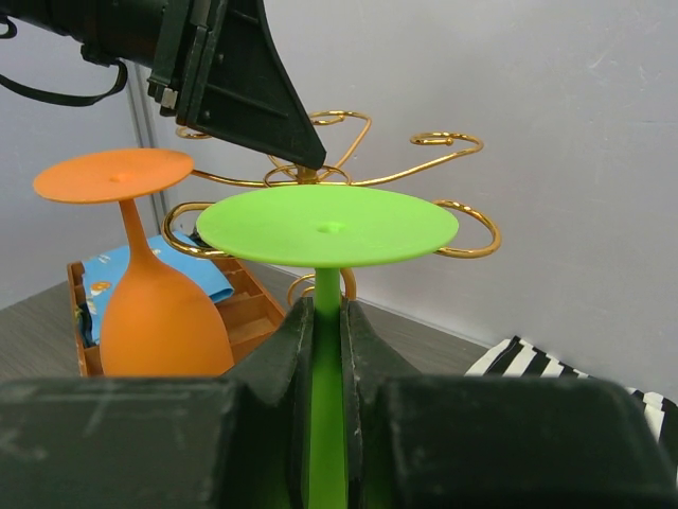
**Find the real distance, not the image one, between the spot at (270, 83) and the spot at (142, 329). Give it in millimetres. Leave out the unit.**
157

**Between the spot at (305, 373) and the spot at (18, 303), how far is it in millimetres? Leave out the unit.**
796

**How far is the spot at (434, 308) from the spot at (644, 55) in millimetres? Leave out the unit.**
406

